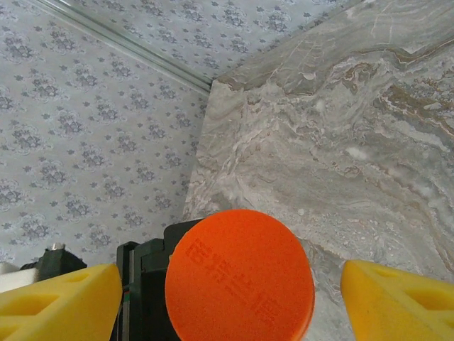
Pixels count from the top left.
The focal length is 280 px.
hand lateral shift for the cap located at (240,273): 0.3 cm to the right
